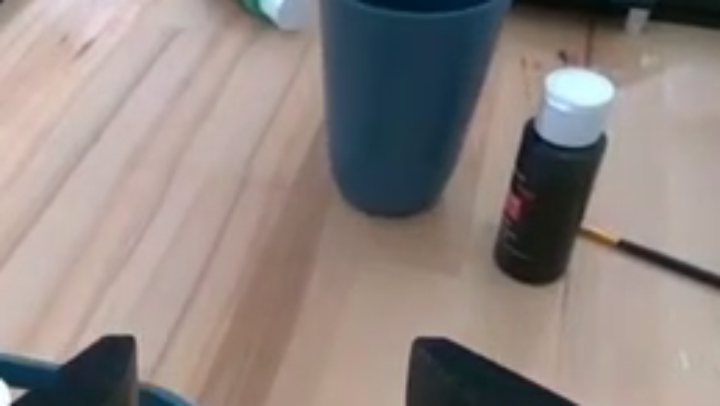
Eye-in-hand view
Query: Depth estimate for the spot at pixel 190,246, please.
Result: 43.5 cm
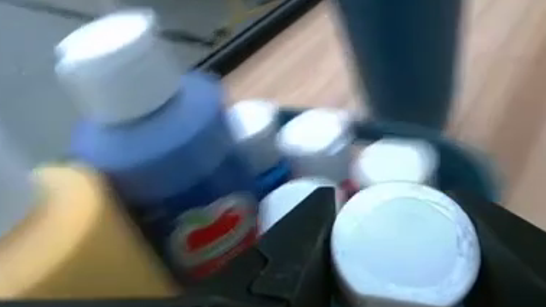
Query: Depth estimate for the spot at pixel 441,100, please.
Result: 27.7 cm
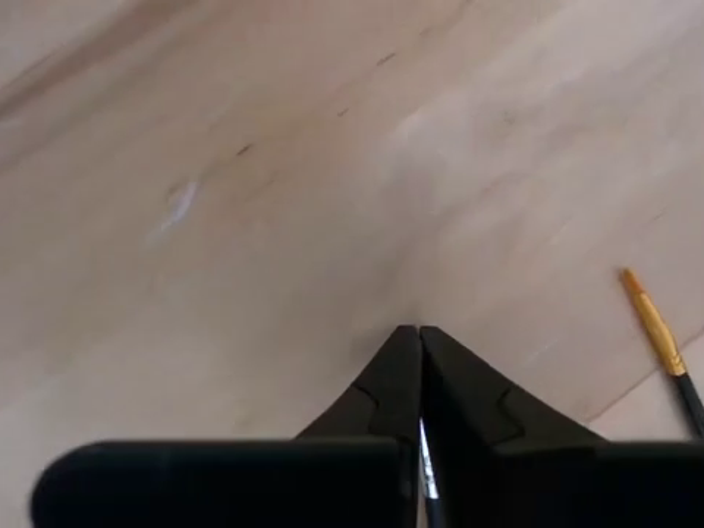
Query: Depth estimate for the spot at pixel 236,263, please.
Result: 10.0 cm
